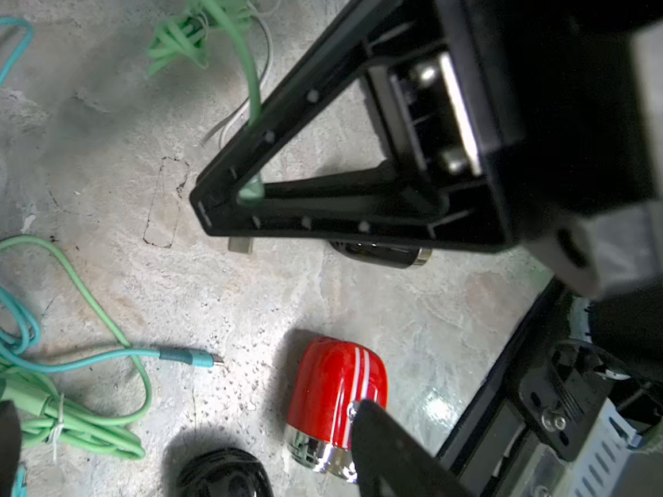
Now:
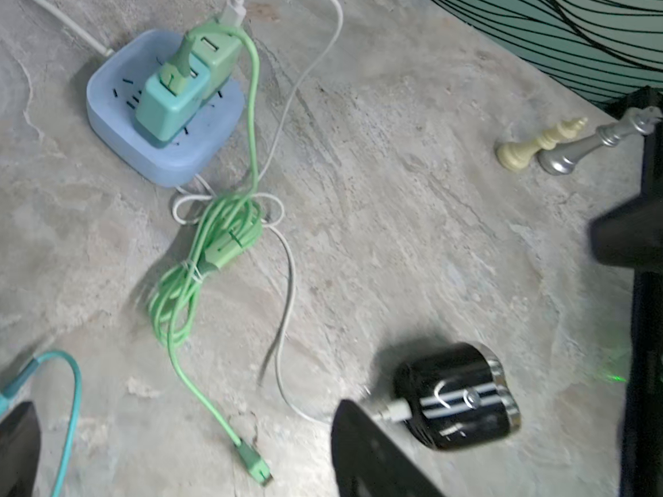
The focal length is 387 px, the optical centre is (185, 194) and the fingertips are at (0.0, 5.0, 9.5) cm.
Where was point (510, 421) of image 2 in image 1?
[418, 255]
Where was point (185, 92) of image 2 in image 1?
out of view
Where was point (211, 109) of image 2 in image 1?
out of view
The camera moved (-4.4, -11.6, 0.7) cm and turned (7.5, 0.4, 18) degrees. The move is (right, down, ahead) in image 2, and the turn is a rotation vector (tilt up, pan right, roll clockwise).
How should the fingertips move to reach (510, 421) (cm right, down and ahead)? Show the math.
Same point in image 1: (418, 255)
Lens distortion: small
With the camera's turn undone = (418, 255) rotated by (-7.5, -0.4, -18) degrees = (434, 230)
Disparity in y = 230 - 421 = -191 px
Pixels from centre = 230 - 194 = 36 px
Depth = (focal length * move down - pixels from centre * move ahead) / disparity = (387 * (-11.6) - 36 * 0.7) / (-191) = (-4489.2 - 25.2) / (-191) = -4514.4 / (-191) = 23.6 cm
Right of the camera: about 20.0 cm
Down from the camera: about 13.0 cm
Offset = (right, down, depth) - fingertips = (20.0, 13.0, 23.6) - (0.0, 5.0, 9.5) = (20.0, 8.0, 14.1) cm
Between the fingers? no
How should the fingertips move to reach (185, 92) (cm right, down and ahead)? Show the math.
Same point in image 1: out of view, so can't triangulate
Estimated depth: about 22.6 cm
Right of the camera: about 0.0 cm
Down from the camera: about -5.6 cm
Offset = (right, down, depth) - fingertips = (0.0, -5.6, 22.6) - (0.0, 5.0, 9.5) = (0.0, -10.6, 13.1) cm
Between the fingers? no
